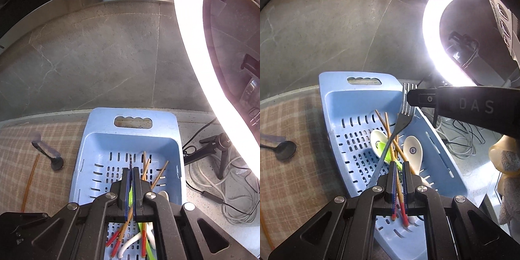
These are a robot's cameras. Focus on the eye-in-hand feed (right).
(1) From where the camera stands, is point [417, 129] or point [332, 109] closer?
Solution: Point [332, 109].
(2) I'd like the distance from the camera to the blue basket at [337, 112]. (in cm) A rough figure will do.
Solution: 23 centimeters.
(3) For my depth test, please say which of point [483, 189] and point [464, 65] is the farther object.
Solution: Point [483, 189].
(4) Please estimate how far point [464, 65] lies from the blue basket at [337, 112]. (in cm) A rough figure will do.
Solution: 27 centimeters.
(5) Checking: how far is point [483, 189] from point [479, 139]? (in cm) A rough figure will do.
Solution: 29 centimeters.
(6) If I'm looking through this camera, how far away is point [479, 139]? (in cm) A rough figure will do.
Solution: 53 centimeters.
